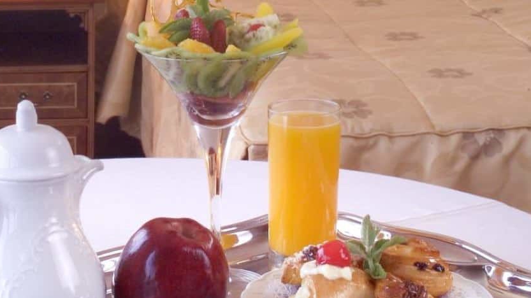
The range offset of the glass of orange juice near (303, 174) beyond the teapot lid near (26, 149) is 27.5 cm.
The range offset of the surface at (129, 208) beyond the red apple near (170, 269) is 31.9 cm.
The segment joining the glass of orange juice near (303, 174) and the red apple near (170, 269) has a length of 23.1 cm.
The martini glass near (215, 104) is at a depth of 133.0 cm.
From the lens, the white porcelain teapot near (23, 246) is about 115.7 cm away.
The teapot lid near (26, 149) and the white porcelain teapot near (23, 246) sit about 6.6 cm from each other.
